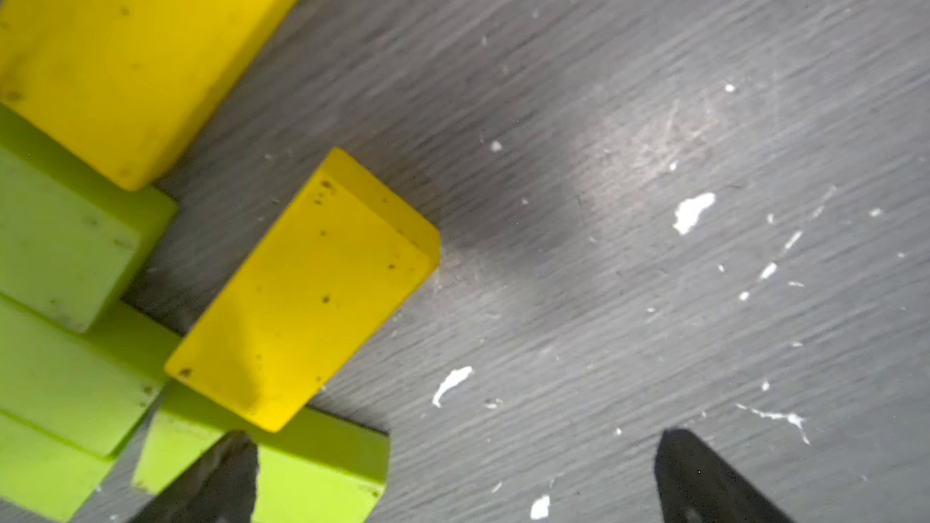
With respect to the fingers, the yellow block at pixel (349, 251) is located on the left.
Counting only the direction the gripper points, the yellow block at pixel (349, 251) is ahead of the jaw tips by 1.3 cm.
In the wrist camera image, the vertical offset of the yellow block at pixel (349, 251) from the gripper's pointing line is 4.0 cm up.
